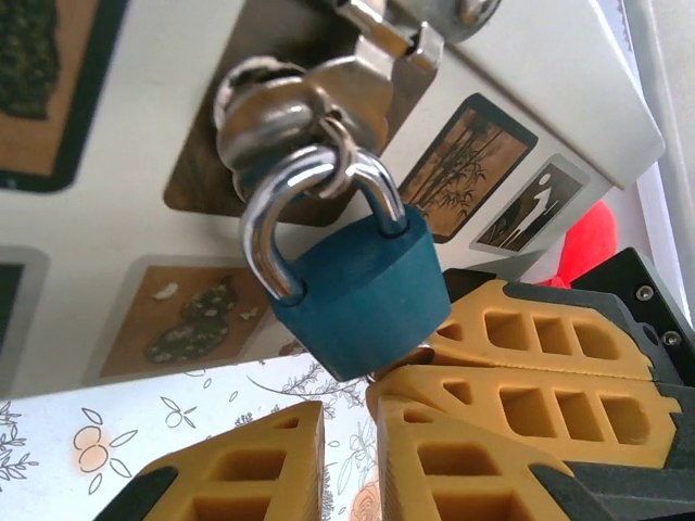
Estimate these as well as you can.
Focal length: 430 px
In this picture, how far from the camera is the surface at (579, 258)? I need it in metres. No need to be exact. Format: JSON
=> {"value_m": 0.43}
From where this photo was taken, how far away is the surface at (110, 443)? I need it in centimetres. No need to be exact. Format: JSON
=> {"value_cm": 16}
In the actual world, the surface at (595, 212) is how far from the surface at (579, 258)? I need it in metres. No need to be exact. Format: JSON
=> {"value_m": 0.05}
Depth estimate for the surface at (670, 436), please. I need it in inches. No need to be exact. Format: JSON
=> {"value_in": 4}
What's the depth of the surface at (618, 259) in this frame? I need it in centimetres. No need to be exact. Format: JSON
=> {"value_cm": 14}
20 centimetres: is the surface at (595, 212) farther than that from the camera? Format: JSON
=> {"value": true}
